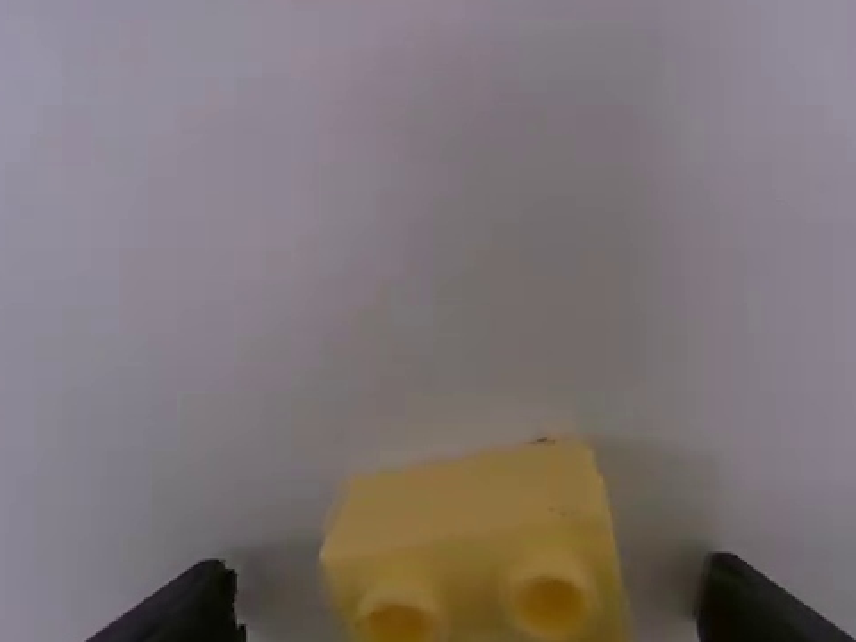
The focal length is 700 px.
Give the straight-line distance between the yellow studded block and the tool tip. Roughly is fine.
2 cm.
